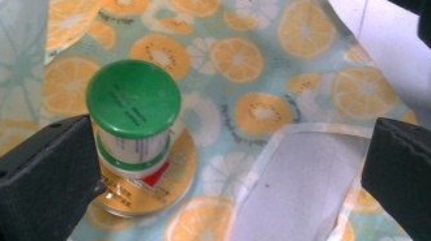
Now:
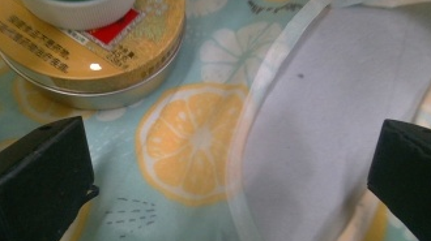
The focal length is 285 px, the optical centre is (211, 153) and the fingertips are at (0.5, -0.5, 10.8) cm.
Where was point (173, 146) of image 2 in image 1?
out of view
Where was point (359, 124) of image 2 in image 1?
[305, 217]
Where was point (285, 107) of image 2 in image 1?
[257, 209]
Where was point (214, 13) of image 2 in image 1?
[211, 145]
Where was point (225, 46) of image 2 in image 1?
[218, 168]
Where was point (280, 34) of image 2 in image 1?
[253, 164]
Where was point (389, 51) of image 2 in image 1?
[323, 163]
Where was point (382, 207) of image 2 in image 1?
out of view
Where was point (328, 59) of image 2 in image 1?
[284, 172]
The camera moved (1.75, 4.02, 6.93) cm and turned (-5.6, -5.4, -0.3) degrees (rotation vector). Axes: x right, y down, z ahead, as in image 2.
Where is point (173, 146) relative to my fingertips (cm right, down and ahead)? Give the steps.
In image 1: out of view, so can't triangulate
Estimated depth: about 11.2 cm
Right of the camera = (x - centre x) * depth / focal length = (173 - 211) * 11.2 / 285 = -1.5 cm
Down from the camera = (y - centre y) * depth / focal length = (146 - 153) * 11.2 / 285 = -0.3 cm
From the fingertips = (right, down, depth) - fingertips = (-1.5, -0.3, 11.2) - (0.5, -0.5, 10.8) = (-2.0, 0.2, 0.4) cm
Between the fingers? yes
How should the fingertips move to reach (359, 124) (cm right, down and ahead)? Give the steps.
In image 1: (305, 217)
Lens distortion: small
With the camera's turn undone = (305, 217) rotated by (5.6, 5.4, 0.3) degrees = (334, 191)
Shift in y = 191 - 124 = 67 px
Pixels from centre = 191 - 153 = 38 px
Depth = (focal length * move down - pixels from centre * move ahead) / shift = (285 * 4.02 - 38 * 6.93) / 67 = (1145.7 - 263.34) / 67 = 882.36 / 67 = 13.2 cm
Right of the camera = (x - centre x) * depth / focal length = (359 - 211) * 13.2 / 285 = 6.9 cm
Down from the camera = (y - centre y) * depth / focal length = (124 - 153) * 13.2 / 285 = -1.3 cm
From the fingertips = (right, down, depth) - fingertips = (6.9, -1.3, 13.2) - (0.5, -0.5, 10.8) = (6.4, -0.8, 2.4) cm
Between the fingers? no
